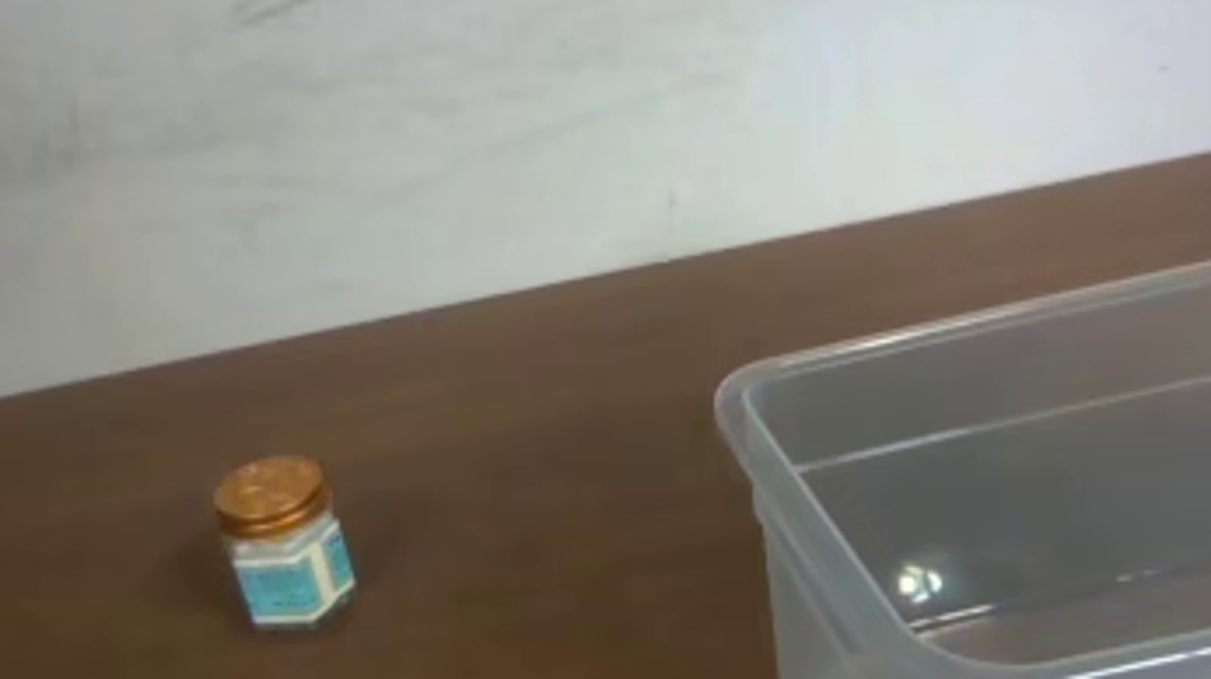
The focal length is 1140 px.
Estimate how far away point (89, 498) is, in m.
0.521
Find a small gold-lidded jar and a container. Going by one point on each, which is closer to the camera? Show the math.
Small gold-lidded jar: pixel (278, 512), depth ≈ 38.7 cm
Container: pixel (1163, 502), depth ≈ 32.2 cm
Depths: 32.2 < 38.7
Closer to the camera: container
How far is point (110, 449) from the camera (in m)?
0.559
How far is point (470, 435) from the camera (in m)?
0.506
